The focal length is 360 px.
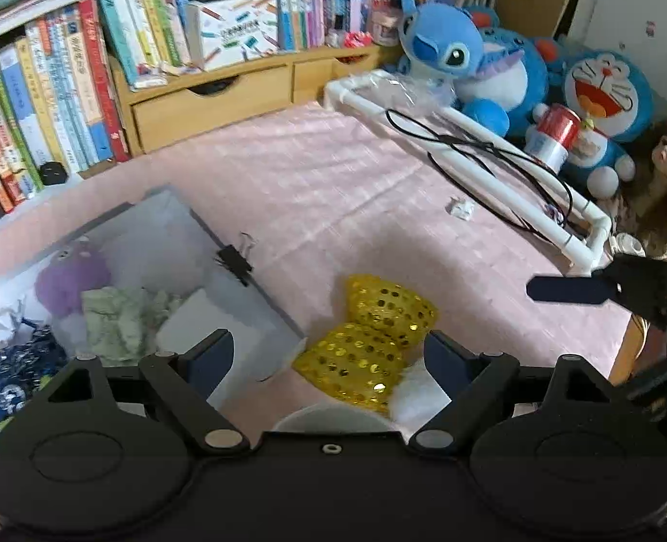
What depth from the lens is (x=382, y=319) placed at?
0.856 ft

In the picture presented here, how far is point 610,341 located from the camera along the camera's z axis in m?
0.299

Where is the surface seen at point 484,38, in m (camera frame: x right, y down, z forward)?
(0.259, -0.389, 0.480)

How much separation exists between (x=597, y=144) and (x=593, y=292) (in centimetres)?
41.1

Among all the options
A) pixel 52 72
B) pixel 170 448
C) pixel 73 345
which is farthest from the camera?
pixel 52 72

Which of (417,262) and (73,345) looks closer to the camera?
(73,345)

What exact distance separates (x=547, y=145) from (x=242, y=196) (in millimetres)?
419

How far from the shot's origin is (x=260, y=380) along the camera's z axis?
23.4 cm

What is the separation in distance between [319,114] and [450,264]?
308mm

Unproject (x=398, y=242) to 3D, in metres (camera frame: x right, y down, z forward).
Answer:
(0.065, -0.028, 0.353)

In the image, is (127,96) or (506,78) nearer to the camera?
(127,96)

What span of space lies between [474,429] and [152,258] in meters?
0.310

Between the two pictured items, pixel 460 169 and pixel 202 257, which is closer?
pixel 202 257

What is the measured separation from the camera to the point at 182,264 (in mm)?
300

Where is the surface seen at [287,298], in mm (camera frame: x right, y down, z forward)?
(-39, 23, 302)

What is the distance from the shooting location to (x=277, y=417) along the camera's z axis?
0.772 feet

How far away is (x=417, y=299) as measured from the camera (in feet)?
0.919

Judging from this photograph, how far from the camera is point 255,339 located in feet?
0.702

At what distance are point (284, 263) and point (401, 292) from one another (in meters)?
0.110

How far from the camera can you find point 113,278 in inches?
11.16

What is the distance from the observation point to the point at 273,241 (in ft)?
1.111

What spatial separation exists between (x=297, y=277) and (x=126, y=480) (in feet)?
0.899

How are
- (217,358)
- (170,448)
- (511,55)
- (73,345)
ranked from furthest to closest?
(511,55)
(73,345)
(217,358)
(170,448)
